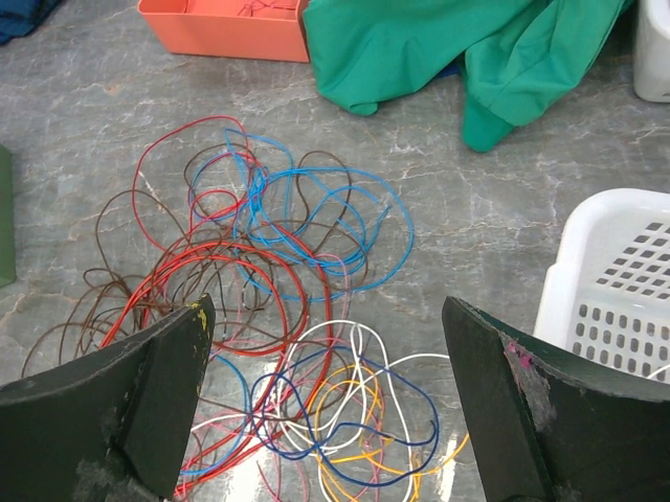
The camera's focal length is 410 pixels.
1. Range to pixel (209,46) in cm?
47.6 cm.
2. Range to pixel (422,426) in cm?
31.8 cm.
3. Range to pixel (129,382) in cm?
8.8 cm.
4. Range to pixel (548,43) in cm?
34.9 cm.
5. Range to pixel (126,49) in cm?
52.5 cm.
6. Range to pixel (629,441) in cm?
5.8 cm.
